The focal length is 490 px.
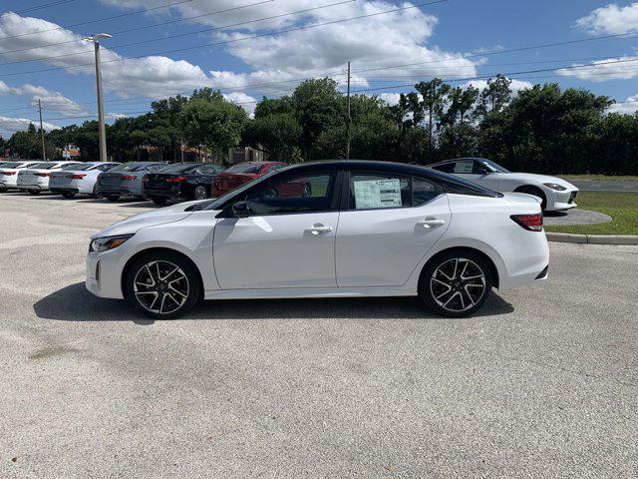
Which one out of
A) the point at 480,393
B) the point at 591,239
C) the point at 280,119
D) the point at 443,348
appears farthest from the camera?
the point at 280,119

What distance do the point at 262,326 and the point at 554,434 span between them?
2619 millimetres

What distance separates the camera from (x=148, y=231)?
469 cm

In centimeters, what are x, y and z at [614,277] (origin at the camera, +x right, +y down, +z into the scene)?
(390, 51, 646)

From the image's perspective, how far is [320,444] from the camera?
277 centimetres

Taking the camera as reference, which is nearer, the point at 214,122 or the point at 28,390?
the point at 28,390

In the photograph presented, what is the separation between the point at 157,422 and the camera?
300 centimetres

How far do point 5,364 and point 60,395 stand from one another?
840mm

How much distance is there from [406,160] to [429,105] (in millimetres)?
5688

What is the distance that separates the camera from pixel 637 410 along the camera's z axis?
3096 millimetres

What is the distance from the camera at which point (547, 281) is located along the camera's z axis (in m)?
6.24

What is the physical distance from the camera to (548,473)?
251 cm

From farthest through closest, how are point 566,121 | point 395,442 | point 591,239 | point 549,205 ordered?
point 566,121, point 549,205, point 591,239, point 395,442

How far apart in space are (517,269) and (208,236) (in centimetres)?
304

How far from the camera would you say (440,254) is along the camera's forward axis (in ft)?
15.7

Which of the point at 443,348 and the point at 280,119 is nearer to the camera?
the point at 443,348

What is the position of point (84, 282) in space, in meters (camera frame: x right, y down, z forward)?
(-2.97, 0.55, 6.20)

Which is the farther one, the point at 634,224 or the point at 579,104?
the point at 579,104

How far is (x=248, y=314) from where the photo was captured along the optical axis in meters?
4.96

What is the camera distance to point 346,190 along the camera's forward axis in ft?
15.9

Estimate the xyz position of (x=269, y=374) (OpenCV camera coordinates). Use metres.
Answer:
(-0.37, 1.01, 3.64)

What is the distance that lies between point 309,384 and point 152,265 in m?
2.13

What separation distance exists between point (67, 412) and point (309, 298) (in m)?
2.81
